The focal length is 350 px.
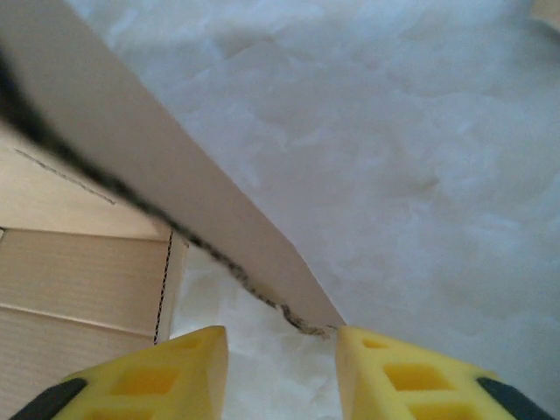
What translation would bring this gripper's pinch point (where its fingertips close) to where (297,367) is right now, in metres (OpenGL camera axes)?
(0.007, -0.031, -0.054)

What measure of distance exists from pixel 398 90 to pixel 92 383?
0.172m

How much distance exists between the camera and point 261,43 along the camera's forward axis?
0.208m

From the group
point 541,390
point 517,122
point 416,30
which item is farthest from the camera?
point 416,30

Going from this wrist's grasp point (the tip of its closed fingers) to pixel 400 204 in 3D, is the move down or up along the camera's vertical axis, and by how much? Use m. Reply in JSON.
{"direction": "up", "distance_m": 0.040}

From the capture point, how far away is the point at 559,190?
138 millimetres

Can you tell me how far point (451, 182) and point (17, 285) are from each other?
0.824 feet

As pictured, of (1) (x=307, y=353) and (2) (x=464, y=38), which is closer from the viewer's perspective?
(1) (x=307, y=353)

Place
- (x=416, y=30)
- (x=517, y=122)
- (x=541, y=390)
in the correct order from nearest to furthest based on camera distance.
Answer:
1. (x=541, y=390)
2. (x=517, y=122)
3. (x=416, y=30)

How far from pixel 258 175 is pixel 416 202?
0.259 ft

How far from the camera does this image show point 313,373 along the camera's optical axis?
145 mm

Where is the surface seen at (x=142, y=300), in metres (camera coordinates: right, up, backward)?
(-0.072, -0.046, -0.180)

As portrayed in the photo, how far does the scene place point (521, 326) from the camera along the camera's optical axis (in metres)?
0.128

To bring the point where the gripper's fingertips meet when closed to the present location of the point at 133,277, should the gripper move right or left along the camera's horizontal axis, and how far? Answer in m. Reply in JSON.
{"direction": "left", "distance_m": 0.080}

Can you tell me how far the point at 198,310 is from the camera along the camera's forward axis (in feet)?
0.555

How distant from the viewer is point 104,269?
7.60 inches

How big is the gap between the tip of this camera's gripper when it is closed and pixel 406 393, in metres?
0.040

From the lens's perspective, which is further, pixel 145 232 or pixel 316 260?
pixel 145 232

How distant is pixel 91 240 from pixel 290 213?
0.401 ft

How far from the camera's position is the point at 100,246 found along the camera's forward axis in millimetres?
199

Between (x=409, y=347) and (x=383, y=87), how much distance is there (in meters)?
0.139

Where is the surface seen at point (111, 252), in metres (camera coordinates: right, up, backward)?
(-0.096, -0.022, -0.195)

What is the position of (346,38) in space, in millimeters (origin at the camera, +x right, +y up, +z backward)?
(37, 98, -191)

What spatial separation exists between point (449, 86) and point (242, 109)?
10.8 centimetres

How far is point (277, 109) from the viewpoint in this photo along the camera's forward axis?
190 millimetres

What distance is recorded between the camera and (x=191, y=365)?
0.228 feet
